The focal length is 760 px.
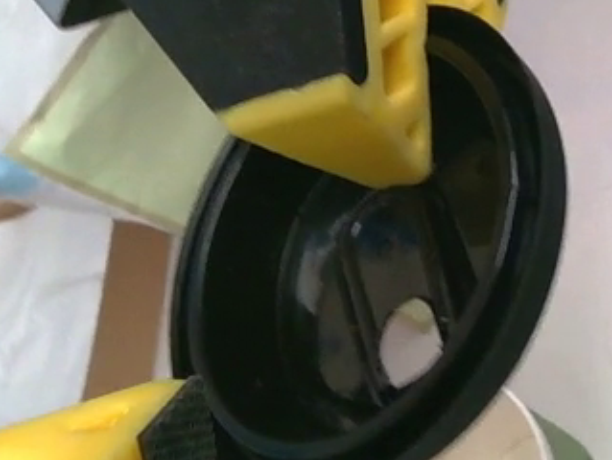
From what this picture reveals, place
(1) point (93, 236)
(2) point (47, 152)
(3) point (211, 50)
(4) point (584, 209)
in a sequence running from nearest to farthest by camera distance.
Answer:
(3) point (211, 50), (2) point (47, 152), (4) point (584, 209), (1) point (93, 236)

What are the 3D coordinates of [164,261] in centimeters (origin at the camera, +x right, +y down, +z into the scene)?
(-10.8, 2.3, 61.8)

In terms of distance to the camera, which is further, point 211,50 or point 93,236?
point 93,236

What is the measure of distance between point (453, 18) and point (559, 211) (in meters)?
0.04

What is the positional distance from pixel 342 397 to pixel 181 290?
40 millimetres

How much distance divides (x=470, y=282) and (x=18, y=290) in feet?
1.92

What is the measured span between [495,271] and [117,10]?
0.14 meters

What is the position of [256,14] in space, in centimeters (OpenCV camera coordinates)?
(-0.8, -3.6, 12.5)

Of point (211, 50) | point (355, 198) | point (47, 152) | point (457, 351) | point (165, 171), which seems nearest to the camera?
point (457, 351)

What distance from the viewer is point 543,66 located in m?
0.46

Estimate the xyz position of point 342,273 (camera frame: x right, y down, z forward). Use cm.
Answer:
(0.8, 0.9, 16.2)

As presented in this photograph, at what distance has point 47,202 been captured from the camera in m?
0.30

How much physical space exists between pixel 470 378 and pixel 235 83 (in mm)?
66

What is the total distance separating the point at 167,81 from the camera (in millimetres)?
294

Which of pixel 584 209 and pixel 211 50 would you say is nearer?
pixel 211 50

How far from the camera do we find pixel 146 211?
0.30m

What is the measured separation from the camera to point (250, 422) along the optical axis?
14.1 cm

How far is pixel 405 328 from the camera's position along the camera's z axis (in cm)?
14.4

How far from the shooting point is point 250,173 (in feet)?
0.55

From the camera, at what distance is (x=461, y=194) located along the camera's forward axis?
0.461 ft

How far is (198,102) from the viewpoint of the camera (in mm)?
305

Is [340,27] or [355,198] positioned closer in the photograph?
[340,27]

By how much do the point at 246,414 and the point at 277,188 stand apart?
0.05m
